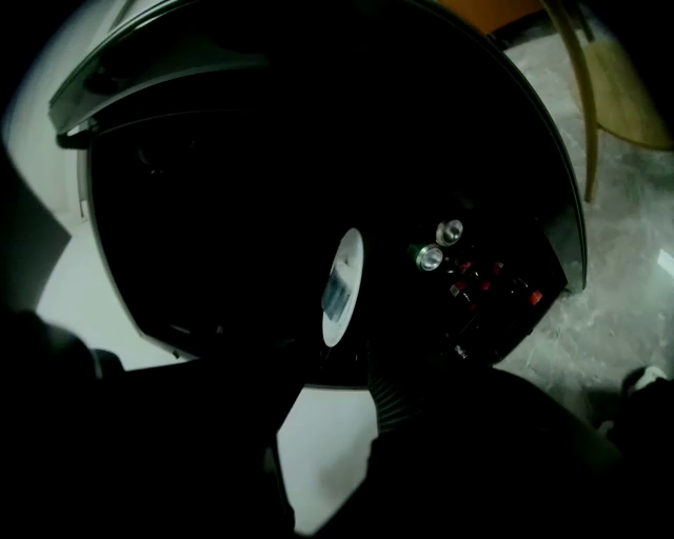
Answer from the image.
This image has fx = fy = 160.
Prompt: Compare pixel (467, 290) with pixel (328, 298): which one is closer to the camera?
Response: Pixel (328, 298).

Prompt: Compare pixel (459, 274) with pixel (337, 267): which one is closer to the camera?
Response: Pixel (337, 267).

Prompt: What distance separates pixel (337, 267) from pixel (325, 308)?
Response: 0.056 m.

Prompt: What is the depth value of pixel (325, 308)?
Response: 0.200 m.

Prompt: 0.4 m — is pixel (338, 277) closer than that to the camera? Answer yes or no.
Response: Yes.

